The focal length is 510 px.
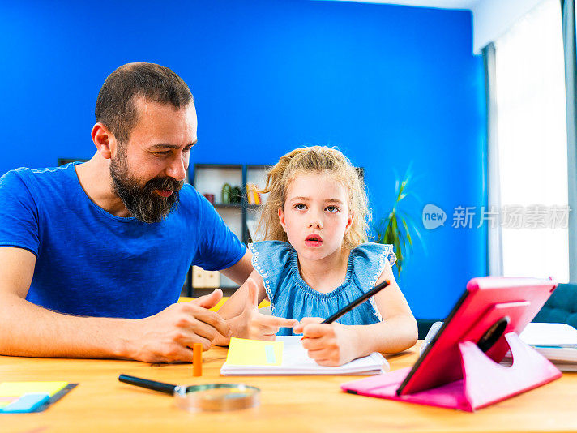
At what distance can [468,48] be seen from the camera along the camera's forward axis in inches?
202

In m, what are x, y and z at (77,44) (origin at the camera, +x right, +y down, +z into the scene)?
(-1.89, -1.55, 4.53)

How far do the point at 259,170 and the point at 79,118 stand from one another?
167 cm

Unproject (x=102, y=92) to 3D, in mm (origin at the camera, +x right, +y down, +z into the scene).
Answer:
(-564, -377, 1533)

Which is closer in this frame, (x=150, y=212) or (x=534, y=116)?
(x=150, y=212)

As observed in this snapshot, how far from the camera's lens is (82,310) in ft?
5.03

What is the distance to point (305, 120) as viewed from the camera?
16.0ft

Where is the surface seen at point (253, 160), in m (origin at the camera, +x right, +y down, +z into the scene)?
(-0.33, -0.52, 4.74)

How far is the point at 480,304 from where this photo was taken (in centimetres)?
64

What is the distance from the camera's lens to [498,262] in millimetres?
4745

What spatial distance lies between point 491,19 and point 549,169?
1633mm

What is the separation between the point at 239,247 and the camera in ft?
6.20

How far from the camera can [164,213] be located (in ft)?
5.07

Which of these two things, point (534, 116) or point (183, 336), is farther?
point (534, 116)

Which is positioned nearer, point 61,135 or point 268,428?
point 268,428

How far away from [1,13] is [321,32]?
290 cm

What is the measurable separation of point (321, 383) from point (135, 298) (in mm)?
937

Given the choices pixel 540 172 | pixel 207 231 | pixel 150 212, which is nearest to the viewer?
pixel 150 212

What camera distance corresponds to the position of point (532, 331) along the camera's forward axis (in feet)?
3.57

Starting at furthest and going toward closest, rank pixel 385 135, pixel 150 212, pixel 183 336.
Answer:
pixel 385 135 → pixel 150 212 → pixel 183 336

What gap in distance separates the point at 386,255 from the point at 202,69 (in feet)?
12.2

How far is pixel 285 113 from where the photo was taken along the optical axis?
15.9ft

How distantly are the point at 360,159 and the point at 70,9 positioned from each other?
298 cm
